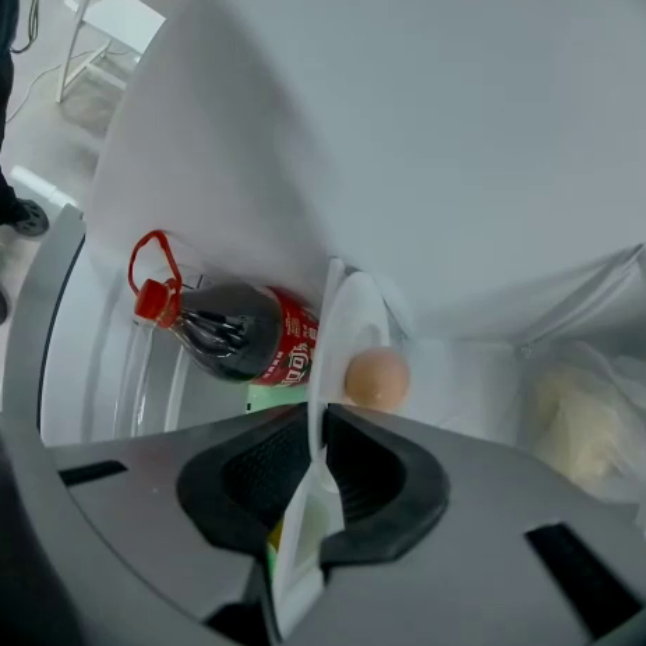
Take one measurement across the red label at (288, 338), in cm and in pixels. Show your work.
Physical span: about 9.0 cm
Edges: (280, 385), (295, 300)
Apparent span = sqrt((295 - 280)^2 + (385 - 300)^2) = 86 px
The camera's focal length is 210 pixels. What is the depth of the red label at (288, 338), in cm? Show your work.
Distance from the camera = focal length * physical span / apparent span = 210 * 9.0 / 86 = 22.0 cm
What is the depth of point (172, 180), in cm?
9.1
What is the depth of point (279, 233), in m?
0.128
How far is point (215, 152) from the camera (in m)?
0.077
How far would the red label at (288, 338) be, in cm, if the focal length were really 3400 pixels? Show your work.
Distance from the camera = focal length * physical span / apparent span = 3400 * 9.0 / 86 = 355.8 cm
